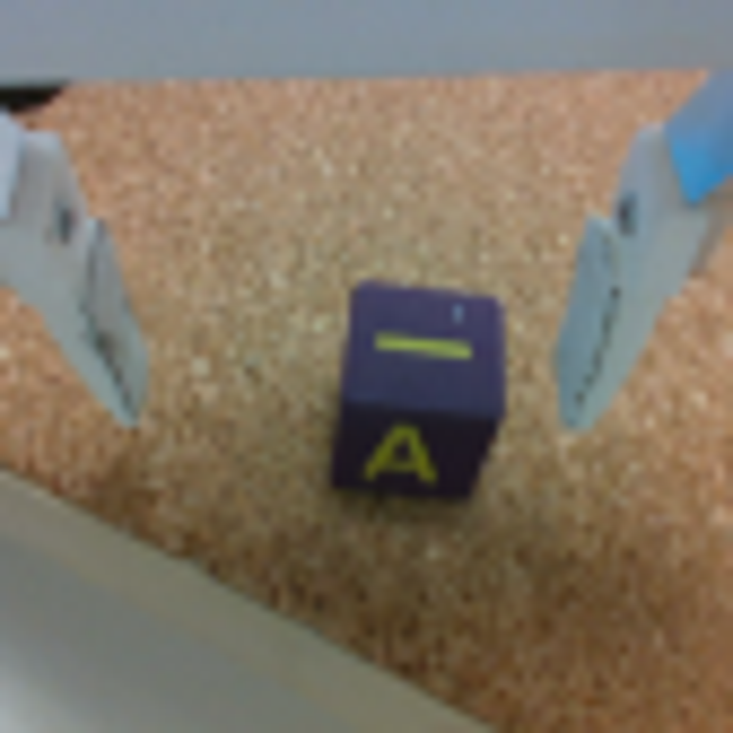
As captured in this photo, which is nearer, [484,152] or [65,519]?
[65,519]

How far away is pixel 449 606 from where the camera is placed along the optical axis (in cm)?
20.2

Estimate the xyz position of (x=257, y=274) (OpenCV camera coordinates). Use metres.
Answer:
(-0.032, -0.026, 0.253)

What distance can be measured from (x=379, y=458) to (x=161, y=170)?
12.5cm

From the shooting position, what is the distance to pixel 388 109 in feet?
0.987

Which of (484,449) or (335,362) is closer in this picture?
(484,449)

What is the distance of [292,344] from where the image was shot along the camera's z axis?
0.240m

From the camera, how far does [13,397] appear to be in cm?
22.2

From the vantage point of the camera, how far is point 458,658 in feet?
0.641

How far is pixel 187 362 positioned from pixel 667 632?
0.130 metres

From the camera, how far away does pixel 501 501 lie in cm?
21.9

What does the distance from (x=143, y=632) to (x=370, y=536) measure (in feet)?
0.383

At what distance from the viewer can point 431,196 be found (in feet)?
0.914

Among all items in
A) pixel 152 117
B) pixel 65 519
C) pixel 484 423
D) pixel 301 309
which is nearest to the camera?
pixel 484 423

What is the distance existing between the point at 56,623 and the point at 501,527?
6.13 inches

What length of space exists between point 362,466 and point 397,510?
1.7cm

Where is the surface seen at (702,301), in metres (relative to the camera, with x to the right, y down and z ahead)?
(0.094, -0.019, 0.265)

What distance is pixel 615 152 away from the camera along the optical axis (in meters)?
0.299

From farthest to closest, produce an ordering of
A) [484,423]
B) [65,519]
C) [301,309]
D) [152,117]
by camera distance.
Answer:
[152,117] → [301,309] → [65,519] → [484,423]

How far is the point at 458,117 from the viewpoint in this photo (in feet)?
0.992

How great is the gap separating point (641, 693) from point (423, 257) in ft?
0.422

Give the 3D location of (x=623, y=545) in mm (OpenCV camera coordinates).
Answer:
(58, 42, 216)
